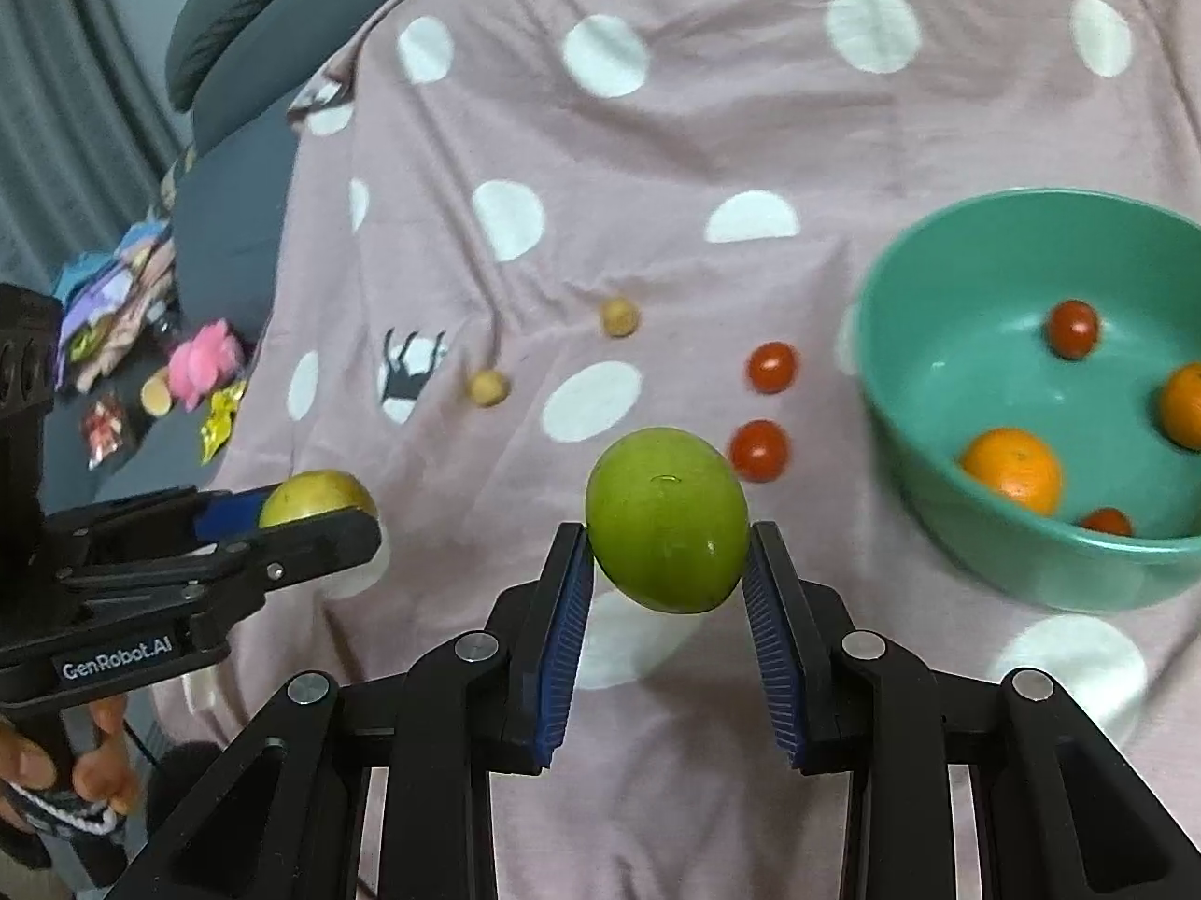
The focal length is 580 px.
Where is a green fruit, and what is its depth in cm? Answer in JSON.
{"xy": [668, 510], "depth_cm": 10.5}
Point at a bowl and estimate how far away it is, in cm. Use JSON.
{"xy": [953, 354], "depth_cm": 26.6}
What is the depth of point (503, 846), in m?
0.163
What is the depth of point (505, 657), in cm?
7.6
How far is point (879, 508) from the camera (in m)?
0.198
